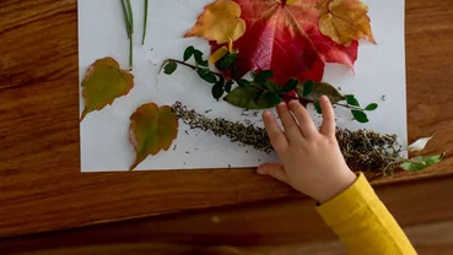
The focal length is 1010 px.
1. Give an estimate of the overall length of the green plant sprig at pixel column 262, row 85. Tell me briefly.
It measures roughly 0.193 m.
